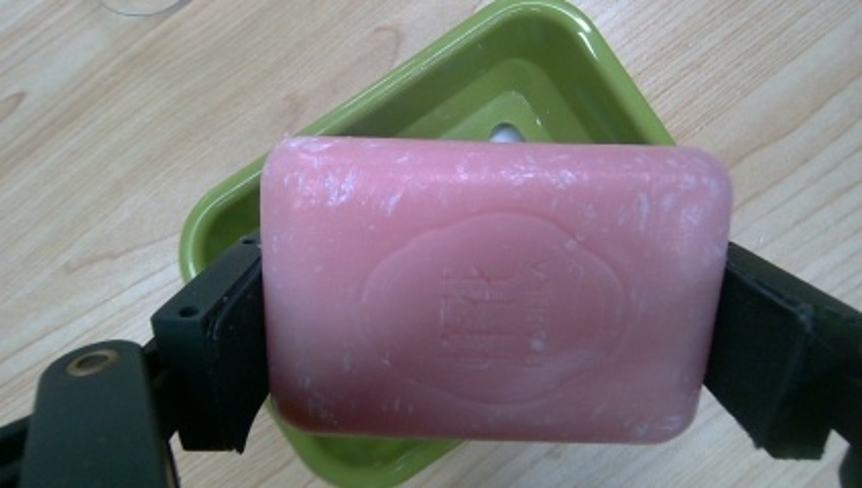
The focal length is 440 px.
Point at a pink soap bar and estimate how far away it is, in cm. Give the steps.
Position in the image: (493, 273)
Endpoints: (264, 284), (716, 296)
Span in the image = √((716 - 264)² + (296 - 284)²) = 452 px
Actual span ≈ 7.5 cm
Depth = focal length × actual span / span in the image = 440 × 7.5 / 452 = 7.3 cm
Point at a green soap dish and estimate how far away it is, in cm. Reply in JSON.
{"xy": [521, 72], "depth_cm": 13.1}
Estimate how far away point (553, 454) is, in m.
0.149
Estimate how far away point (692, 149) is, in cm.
7.1
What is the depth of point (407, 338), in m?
0.072
